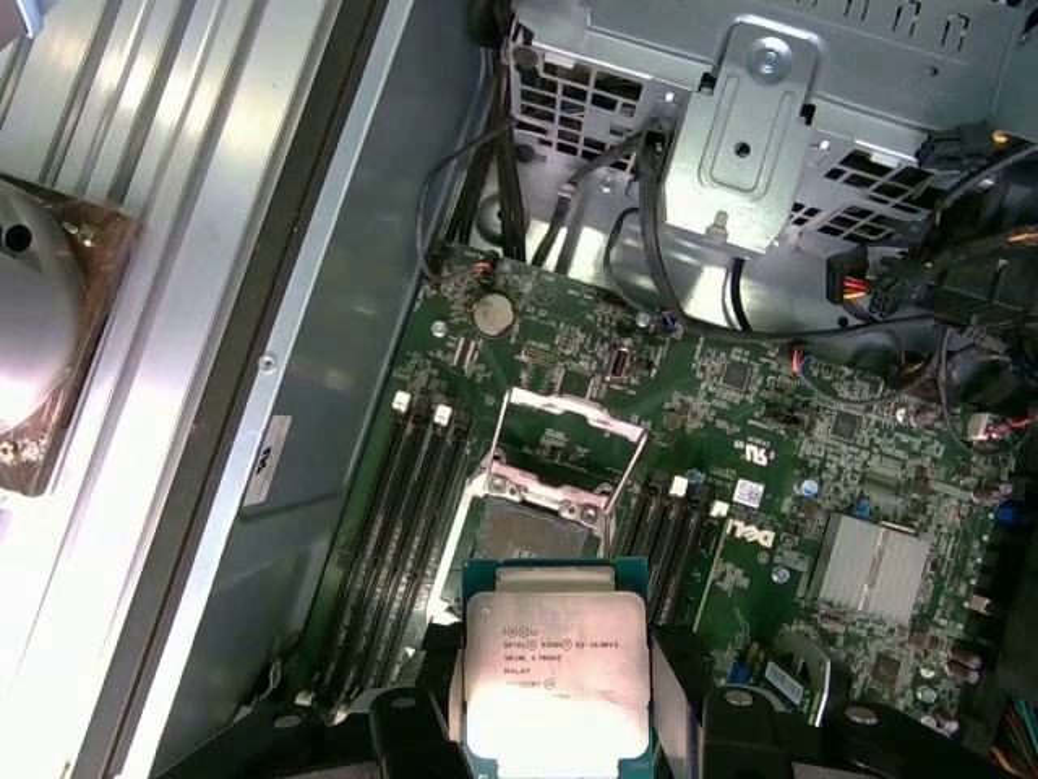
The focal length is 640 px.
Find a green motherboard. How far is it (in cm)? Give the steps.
Pixel: (787, 515)
Endpoints: (361, 463), (961, 654)
Apparent span = √((961 - 361)² + (654 - 463)²) = 630 px
Actual span ≈ 30.3 cm
Distance from the camera = focal length · actual span / apparent span = 640 · 30.3 / 630 = 30.8 cm
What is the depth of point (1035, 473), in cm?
30.6
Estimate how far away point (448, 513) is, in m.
0.313
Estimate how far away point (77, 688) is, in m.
0.329
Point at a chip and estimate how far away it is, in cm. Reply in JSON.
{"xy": [845, 426], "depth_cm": 31.3}
